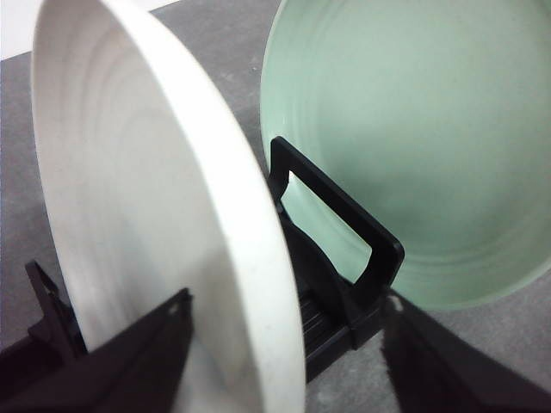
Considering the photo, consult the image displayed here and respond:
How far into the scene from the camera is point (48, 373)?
0.223m

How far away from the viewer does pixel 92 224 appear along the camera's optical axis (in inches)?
9.17

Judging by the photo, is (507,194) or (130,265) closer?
(507,194)

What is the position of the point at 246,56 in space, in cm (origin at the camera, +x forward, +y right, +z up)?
(44.4, -4.5, 17.0)

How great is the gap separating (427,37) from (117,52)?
0.152m

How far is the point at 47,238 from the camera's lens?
11.41 inches

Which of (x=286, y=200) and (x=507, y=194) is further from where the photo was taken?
(x=286, y=200)

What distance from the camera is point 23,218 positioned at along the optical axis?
0.303 meters

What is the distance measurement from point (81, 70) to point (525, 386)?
0.648 ft

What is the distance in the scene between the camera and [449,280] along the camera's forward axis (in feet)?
0.682

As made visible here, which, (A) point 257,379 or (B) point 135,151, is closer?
(A) point 257,379

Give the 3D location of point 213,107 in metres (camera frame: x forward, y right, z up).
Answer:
(0.088, -0.017, 0.022)

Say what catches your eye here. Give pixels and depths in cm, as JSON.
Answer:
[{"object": "white plate", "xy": [146, 199], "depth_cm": 17.8}]

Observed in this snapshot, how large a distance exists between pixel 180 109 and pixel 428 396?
0.085 metres

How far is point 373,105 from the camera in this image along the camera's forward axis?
0.792 ft

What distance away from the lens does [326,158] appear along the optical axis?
272mm

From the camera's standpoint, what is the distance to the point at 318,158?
275 millimetres

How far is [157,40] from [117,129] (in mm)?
107
